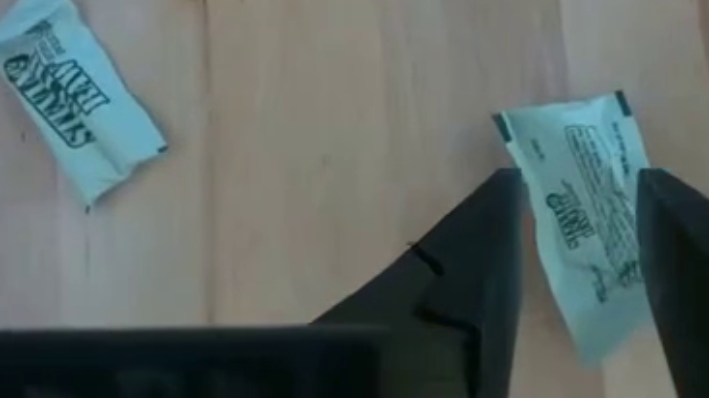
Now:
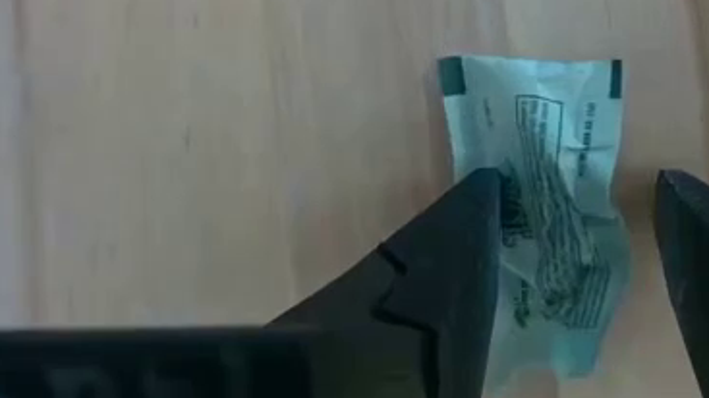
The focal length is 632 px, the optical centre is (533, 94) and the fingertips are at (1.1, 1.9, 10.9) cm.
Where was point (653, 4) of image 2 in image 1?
[682, 62]
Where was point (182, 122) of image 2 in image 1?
[321, 149]
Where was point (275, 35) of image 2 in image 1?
[390, 81]
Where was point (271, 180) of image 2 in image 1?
[386, 191]
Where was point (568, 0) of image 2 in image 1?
[616, 58]
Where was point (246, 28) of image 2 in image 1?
[368, 75]
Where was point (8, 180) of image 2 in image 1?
[197, 184]
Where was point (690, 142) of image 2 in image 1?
out of view
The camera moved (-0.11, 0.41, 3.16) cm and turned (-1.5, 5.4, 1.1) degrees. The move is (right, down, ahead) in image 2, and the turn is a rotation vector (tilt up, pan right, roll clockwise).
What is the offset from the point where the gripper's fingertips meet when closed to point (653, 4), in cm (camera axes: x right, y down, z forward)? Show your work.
In image 1: (682, 62)
Lens distortion: small
With the camera's turn undone = (682, 62) rotated by (1.5, -5.4, -1.1) degrees = (620, 44)
Shift in y = 44 − 4 = 40 px
Pixels from centre = 44 − 94 = -50 px
Depth = (focal length × move down − pixels from centre × move ahead) ÷ shift = (632 × 0.41 − (-50) × 3.16) ÷ 40 = (259.12 − (-158)) ÷ 40 = 417.12 ÷ 40 = 10.4 cm
Right of the camera = (x − centre x) × depth ÷ focal length = (653 − 533) × 10.4 ÷ 632 = 2.0 cm
Down from the camera = (y − centre y) × depth ÷ focal length = (4 − 94) × 10.4 ÷ 632 = -1.5 cm
Offset = (right, down, depth) − fingertips = (2.0, -1.5, 10.4) − (1.1, 1.9, 10.9) = (0.9, -3.4, -0.5) cm
Between the fingers? no
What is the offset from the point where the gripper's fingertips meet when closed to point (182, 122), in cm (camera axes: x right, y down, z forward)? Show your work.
In image 1: (321, 149)
Lens distortion: small
With the camera's turn undone = (321, 149) rotated by (1.5, -5.4, -1.1) degrees = (254, 139)
Shift in x = 254 − 182 = 72 px
Pixels from centre = 254 − 533 = -279 px
Depth = (focal length × move right − pixels from centre × move ahead) ÷ shift = (632 × (-0.11) − (-279) × 3.16) ÷ 72 = (-69.52 − (-881.64)) ÷ 72 = 812.12 ÷ 72 = 11.3 cm
Right of the camera = (x − centre x) × depth ÷ focal length = (182 − 533) × 11.3 ÷ 632 = -6.3 cm
Down from the camera = (y − centre y) × depth ÷ focal length = (122 − 94) × 11.3 ÷ 632 = 0.5 cm
Offset = (right, down, depth) − fingertips = (-6.3, 0.5, 11.3) − (1.1, 1.9, 10.9) = (-7.4, -1.4, 0.4) cm
Between the fingers? no
